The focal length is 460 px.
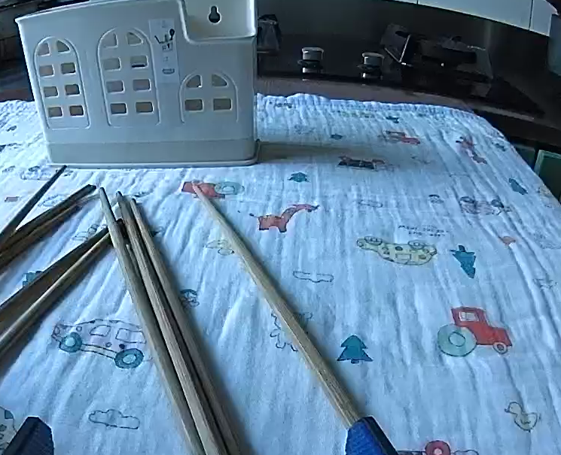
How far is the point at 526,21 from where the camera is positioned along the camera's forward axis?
105.4 cm

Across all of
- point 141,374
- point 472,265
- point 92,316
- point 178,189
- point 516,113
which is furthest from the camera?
point 516,113

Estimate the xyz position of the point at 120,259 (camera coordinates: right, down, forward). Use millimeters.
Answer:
(-89, 17, 250)

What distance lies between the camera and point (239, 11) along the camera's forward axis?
363 millimetres

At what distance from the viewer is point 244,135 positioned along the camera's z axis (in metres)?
0.372

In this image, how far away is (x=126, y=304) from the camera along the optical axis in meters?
0.228

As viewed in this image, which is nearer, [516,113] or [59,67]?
[59,67]

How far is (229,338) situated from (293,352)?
0.031 metres

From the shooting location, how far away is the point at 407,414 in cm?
18.1

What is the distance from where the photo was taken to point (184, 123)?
36.1cm

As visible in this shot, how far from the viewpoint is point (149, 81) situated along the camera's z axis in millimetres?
341

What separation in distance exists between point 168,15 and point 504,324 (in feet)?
0.985

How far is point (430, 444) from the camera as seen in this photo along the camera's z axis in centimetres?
16.8

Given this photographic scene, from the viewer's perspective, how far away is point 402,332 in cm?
22.4

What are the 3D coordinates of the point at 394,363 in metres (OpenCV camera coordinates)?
(0.054, 0.061, 0.205)

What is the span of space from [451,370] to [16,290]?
237 millimetres

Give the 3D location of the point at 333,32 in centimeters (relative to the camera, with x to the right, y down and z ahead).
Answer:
(15.1, -49.8, 110.9)

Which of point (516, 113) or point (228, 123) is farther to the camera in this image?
point (516, 113)

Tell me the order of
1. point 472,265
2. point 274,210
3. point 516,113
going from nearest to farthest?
1. point 472,265
2. point 274,210
3. point 516,113

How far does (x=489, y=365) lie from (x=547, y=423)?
43 mm

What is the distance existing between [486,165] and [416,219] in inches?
6.63

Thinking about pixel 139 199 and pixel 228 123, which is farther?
pixel 228 123

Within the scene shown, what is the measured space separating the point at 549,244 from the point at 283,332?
8.99 inches
